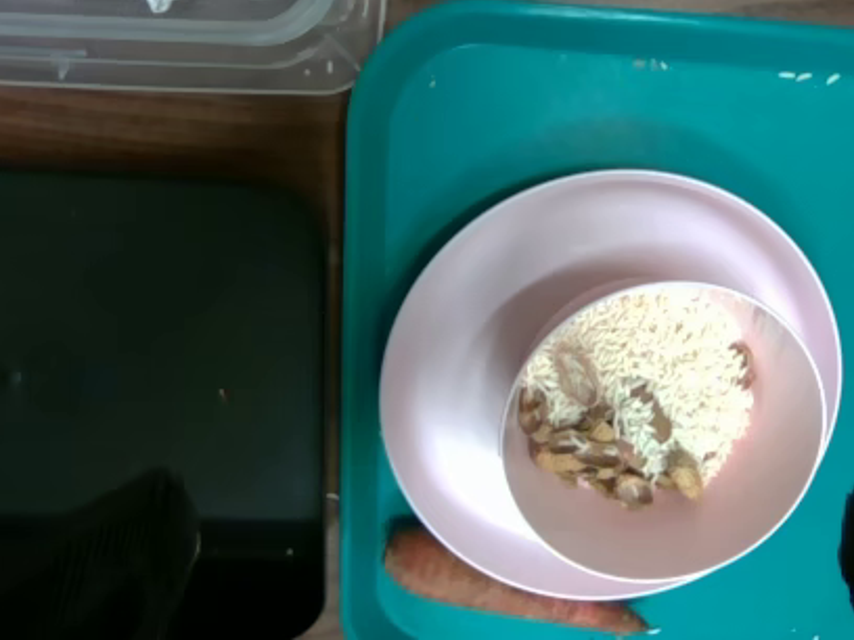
The forward offset of the carrot from the gripper's fingertips along the gripper's pointing direction is 13 cm.
The side offset from the fingertips to the carrot works out to 4 cm to the left.
In the camera picture, the jaws need to travel toward the carrot by going down.
